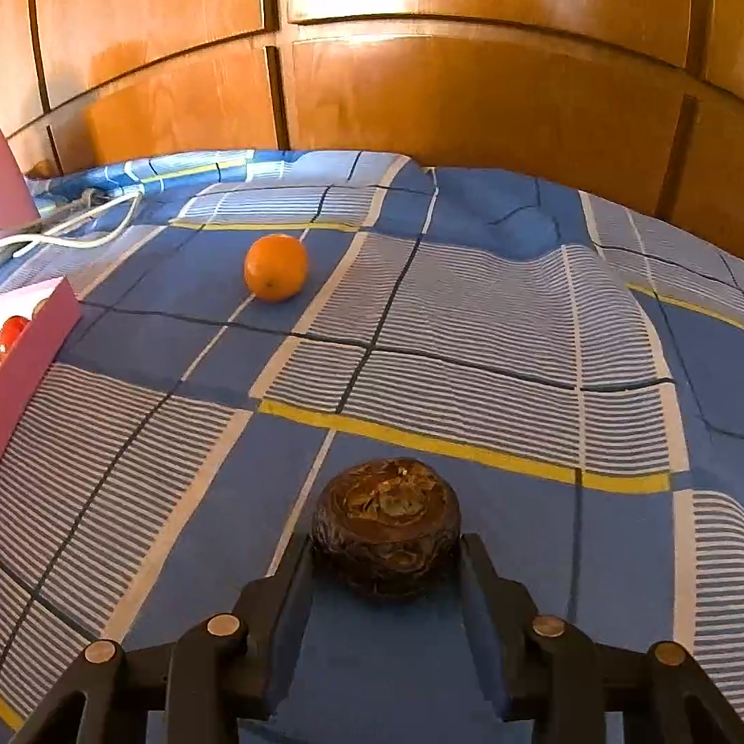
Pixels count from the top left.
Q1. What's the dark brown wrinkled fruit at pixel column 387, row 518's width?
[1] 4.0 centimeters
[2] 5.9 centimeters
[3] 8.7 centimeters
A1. 1

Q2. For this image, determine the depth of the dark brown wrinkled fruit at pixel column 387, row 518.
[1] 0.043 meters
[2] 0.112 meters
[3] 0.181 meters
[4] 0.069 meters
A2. 2

